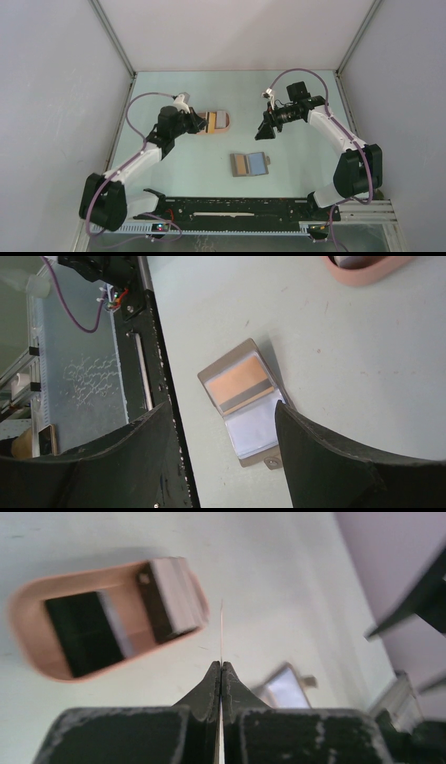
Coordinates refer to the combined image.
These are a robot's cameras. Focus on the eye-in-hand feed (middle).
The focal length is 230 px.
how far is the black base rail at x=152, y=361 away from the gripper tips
336 mm
